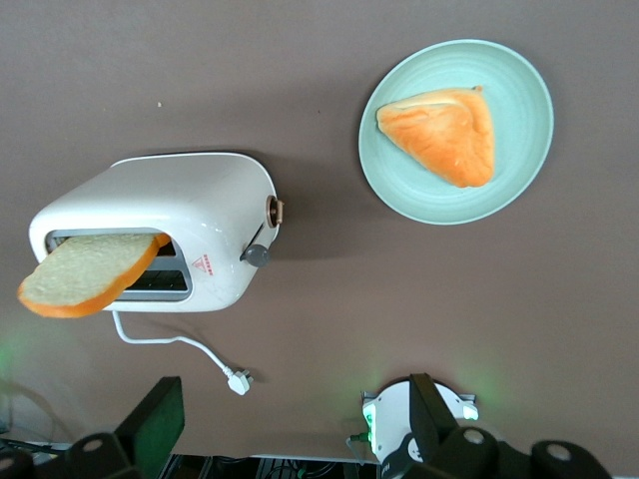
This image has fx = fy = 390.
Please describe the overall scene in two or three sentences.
A white toaster with a slice of bread protruding from its opening rests on a grey-brown surface, with its white power cord lying beside it. To the upper right, a pale green plate holds a golden-brown, roughly triangular piece of bread or pastry. Dark gripper parts and a white device with green lights are visible along the bottom edge.
Which one is closer to the lens, the spot at pixel <350, 250> or the spot at <257, 253>, in this image?
The spot at <257, 253>
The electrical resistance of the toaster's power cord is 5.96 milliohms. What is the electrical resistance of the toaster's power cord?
The electrical resistance of the toaster's power cord is 5.96 milliohms.
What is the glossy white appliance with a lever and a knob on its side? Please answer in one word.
Toaster
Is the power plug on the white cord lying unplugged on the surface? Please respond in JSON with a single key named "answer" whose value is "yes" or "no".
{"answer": "yes"}
